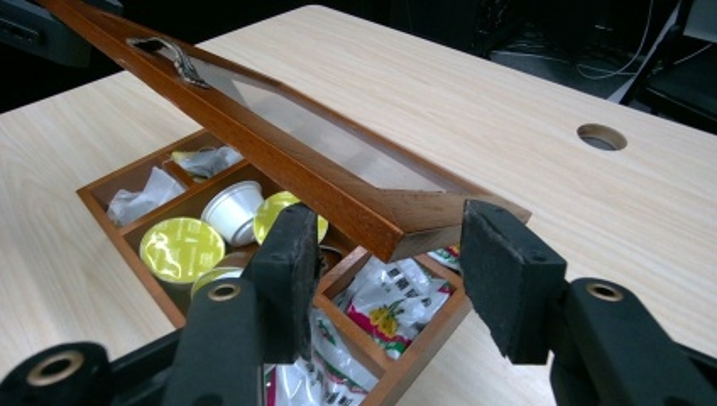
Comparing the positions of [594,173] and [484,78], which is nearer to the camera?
[594,173]

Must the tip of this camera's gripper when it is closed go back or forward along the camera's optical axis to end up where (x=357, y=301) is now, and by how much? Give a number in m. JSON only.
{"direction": "forward", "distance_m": 0.108}

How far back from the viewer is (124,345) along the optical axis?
0.793 feet

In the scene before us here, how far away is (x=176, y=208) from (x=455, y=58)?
440 millimetres

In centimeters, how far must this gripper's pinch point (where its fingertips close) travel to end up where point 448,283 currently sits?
11.8

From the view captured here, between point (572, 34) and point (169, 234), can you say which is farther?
point (572, 34)

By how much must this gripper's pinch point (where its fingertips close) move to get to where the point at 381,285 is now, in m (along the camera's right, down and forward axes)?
(0.006, 0.044, 0.113)

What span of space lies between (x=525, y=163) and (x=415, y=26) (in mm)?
1528

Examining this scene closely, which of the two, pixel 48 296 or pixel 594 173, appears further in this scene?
pixel 594 173

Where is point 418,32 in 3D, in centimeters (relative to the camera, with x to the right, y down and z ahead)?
(28.1, -78.6, 169.7)

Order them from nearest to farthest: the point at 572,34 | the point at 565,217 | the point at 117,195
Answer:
the point at 117,195 < the point at 565,217 < the point at 572,34

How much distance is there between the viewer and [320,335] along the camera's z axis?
0.206 m

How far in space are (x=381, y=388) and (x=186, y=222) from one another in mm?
177

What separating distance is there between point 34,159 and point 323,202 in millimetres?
432

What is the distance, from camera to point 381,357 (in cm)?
18.6

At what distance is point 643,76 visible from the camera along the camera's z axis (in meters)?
0.947

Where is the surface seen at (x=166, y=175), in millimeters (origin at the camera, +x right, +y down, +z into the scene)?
(-147, -21, 282)

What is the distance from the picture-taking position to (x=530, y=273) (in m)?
0.069

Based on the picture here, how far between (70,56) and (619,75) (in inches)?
82.59

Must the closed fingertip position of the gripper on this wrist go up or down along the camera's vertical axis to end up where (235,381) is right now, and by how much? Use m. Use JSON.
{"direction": "down", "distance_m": 0.017}

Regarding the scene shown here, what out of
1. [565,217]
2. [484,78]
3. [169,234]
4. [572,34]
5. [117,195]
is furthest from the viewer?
[572,34]

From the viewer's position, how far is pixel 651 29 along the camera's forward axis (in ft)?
5.445

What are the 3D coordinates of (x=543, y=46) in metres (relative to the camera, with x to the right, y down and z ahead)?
(0.969, -0.814, 1.903)

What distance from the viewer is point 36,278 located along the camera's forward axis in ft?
0.910

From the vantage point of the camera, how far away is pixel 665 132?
407 mm

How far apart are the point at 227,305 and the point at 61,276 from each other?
0.301 meters

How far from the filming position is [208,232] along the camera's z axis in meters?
0.264
